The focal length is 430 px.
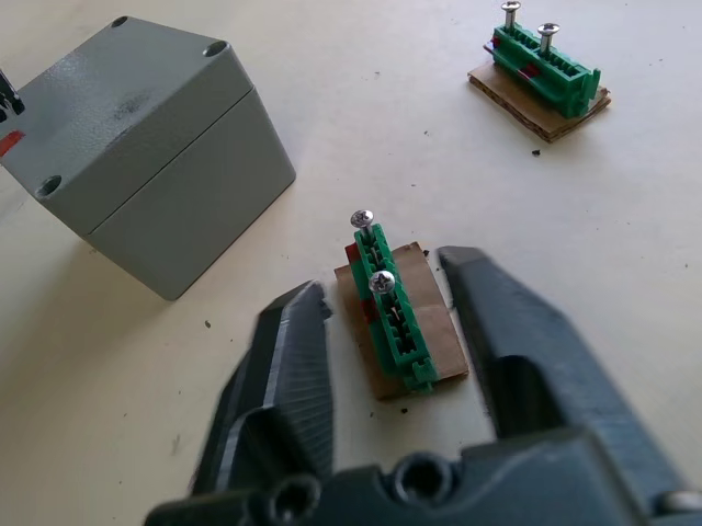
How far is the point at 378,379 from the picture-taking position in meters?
0.11

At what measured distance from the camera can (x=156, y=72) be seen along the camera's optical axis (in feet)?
0.41

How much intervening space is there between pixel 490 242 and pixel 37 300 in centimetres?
16.6

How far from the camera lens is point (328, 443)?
76 mm

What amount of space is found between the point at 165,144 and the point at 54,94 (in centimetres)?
5.2

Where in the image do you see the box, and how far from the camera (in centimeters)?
(154,141), 11.8 centimeters

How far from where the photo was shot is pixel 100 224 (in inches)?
4.59

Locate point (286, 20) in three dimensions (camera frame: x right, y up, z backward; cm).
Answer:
(-3.2, 12.3, -21.8)

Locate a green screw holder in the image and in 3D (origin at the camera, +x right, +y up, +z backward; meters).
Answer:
(386,317), at (0.008, -0.013, -0.097)

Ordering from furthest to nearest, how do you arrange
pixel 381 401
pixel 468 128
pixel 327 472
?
pixel 468 128 → pixel 381 401 → pixel 327 472

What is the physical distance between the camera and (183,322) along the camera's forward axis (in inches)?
5.63

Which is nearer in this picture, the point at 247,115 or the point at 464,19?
the point at 247,115

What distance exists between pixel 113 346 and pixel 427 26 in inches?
7.22

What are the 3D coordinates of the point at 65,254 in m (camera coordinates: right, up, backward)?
(-0.116, 0.002, -0.174)

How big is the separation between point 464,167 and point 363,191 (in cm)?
3.5

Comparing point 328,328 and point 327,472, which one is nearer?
point 327,472

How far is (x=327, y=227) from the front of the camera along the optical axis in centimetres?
14.7

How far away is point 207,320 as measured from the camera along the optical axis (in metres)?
0.14

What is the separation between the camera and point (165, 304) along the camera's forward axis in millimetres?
149
